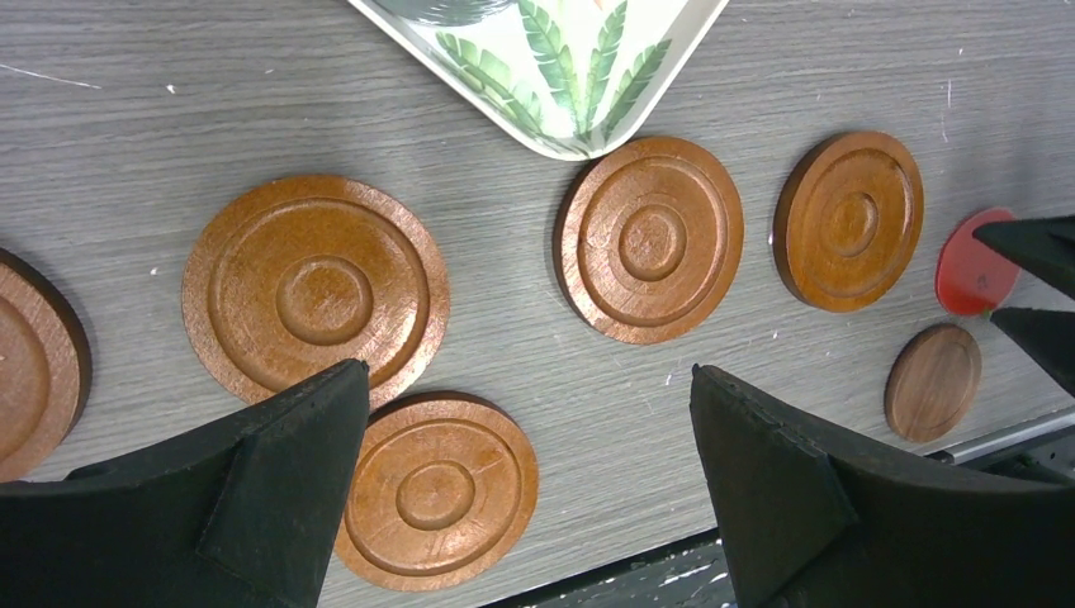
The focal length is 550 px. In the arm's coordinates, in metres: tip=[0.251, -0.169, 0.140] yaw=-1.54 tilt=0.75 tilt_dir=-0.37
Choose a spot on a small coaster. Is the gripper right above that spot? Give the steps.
Small coaster: at (848, 209)
Spot straight below the gripper: (445, 300)
Gap right in the picture: about 0.245 m
Gap up in the picture: about 0.041 m
Picture right, in the arm's axes = (cos(yaw), sin(yaw)) = (cos(-1.54), sin(-1.54)) = (0.031, -1.000)
Picture up, in the arm's axes = (-sin(yaw), cos(yaw)) = (1.000, 0.031)
Move = gap right * picture right + gap up * picture up = 0.245 * (0.031, -1.000) + 0.041 * (1.000, 0.031) = (0.049, -0.244) m
Goal = tip + move = (0.251, -0.169) + (0.049, -0.244) = (0.300, -0.413) m
Length of the move = sqrt(0.049^2 + (-0.244)^2) = 0.249 m
Lined up (within 0.02 m)? 0.249 >= 0.02, so no
